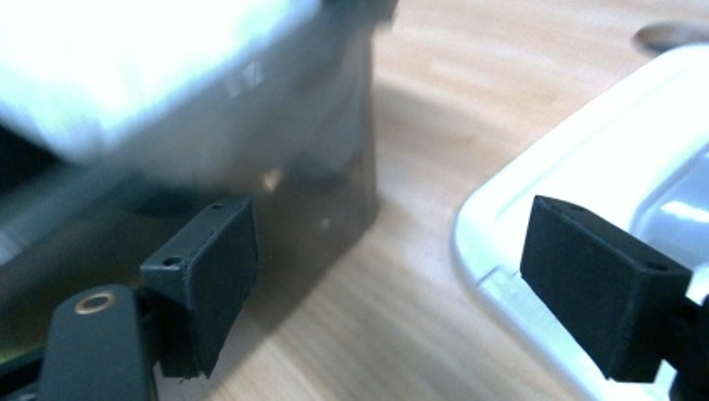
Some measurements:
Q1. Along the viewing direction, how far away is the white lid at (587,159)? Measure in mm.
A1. Around 210 mm

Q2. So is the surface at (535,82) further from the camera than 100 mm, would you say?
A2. Yes

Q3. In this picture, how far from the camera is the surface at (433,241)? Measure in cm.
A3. Around 19.5 cm

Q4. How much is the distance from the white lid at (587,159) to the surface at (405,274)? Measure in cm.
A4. Around 12.9 cm

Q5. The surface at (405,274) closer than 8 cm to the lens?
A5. No

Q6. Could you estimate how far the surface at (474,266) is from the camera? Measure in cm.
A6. Around 17.0 cm

